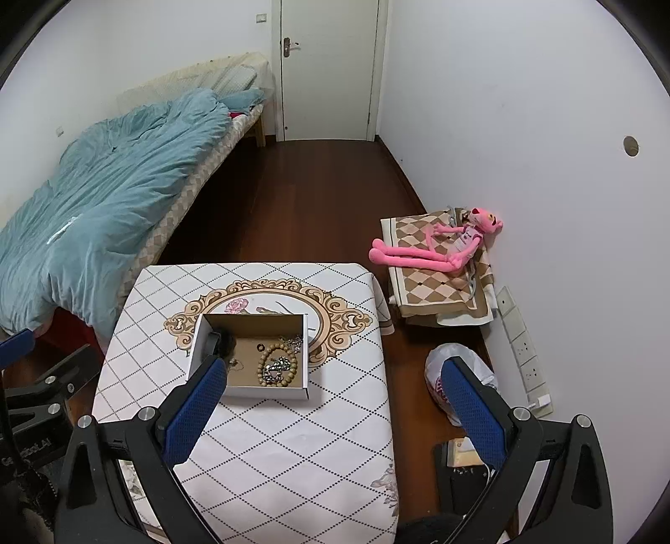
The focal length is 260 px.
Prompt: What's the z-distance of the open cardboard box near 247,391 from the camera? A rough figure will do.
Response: Maybe 34 centimeters.

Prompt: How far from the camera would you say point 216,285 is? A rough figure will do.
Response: The depth is 51 centimeters.

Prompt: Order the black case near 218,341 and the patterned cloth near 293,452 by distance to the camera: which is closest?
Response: The patterned cloth is in front.

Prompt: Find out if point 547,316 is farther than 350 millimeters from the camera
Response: Yes.

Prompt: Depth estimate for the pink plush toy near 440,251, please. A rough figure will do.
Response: Close to 93 centimeters.

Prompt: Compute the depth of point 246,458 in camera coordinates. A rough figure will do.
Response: Maybe 31 centimeters.

